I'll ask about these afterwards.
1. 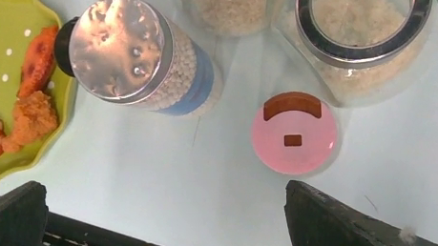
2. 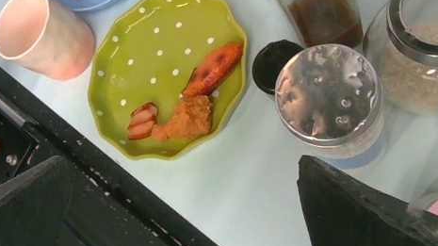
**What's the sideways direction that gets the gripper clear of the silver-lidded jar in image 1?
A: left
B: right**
B: right

